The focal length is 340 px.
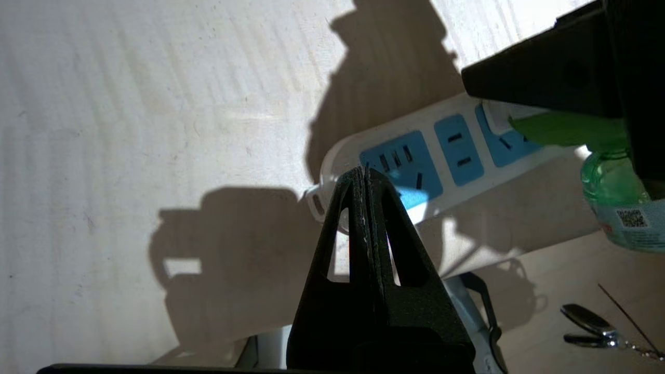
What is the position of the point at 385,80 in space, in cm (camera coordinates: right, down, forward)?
(3.3, -6.8, 20.4)

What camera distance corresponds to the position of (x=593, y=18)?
0.08 metres

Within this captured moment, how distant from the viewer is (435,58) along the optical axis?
21.3 centimetres

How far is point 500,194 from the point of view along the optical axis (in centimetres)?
21.2

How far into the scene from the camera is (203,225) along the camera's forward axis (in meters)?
0.17

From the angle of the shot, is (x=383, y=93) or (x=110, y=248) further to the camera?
(x=383, y=93)

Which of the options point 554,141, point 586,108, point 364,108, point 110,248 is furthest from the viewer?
point 364,108

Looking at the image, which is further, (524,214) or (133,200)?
(524,214)

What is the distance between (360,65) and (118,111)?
135 mm

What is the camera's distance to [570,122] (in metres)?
0.13

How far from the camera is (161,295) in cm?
16.6

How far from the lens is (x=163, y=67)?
178mm

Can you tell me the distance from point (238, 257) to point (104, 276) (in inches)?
2.46

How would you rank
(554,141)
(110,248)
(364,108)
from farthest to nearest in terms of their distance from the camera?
1. (364,108)
2. (110,248)
3. (554,141)

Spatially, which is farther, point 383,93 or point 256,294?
point 383,93

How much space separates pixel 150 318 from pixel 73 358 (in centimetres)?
3.7

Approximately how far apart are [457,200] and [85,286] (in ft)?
0.61

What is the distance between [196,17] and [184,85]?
0.04 m

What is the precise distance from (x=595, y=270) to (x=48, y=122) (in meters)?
1.50

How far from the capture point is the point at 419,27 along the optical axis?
0.700ft

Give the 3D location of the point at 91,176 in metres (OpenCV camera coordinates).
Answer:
(-0.117, -0.008, 0.164)

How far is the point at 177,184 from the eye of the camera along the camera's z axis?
17.2cm

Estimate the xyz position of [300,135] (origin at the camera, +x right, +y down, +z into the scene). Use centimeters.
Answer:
(-1.7, -3.2, 18.9)
